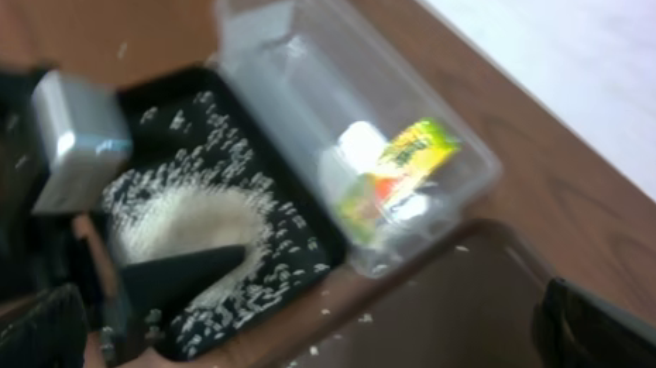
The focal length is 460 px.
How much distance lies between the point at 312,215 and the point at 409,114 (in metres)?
0.150

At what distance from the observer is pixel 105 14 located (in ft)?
1.806

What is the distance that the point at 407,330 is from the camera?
42.9 cm

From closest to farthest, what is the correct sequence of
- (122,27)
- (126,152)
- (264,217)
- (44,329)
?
(44,329)
(126,152)
(264,217)
(122,27)

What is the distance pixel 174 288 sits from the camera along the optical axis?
214 mm

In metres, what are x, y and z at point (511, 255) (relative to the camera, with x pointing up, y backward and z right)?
(-0.076, -0.501, 0.194)

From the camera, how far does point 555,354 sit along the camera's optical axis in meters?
0.094

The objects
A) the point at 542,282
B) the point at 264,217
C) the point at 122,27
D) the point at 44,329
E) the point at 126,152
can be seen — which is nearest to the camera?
the point at 44,329

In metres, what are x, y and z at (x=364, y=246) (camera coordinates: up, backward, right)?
(-0.059, -0.451, 0.035)

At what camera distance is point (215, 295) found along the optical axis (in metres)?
0.400

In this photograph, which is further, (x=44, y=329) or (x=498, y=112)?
(x=498, y=112)

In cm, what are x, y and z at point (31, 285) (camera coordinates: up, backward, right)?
(-4.7, -20.5, -13.6)

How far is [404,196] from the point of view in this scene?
17.59 inches

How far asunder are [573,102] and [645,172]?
122 millimetres

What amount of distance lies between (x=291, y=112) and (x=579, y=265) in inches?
14.08

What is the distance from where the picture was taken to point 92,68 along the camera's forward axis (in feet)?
1.649

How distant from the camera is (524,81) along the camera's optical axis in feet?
2.156

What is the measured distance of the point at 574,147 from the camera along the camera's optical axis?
24.52 inches

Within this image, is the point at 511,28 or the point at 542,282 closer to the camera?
the point at 542,282

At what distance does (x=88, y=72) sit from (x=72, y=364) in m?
0.493

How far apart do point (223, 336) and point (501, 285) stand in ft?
0.917

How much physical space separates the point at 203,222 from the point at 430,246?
22.7 cm

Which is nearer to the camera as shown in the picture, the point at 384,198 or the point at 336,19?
the point at 384,198
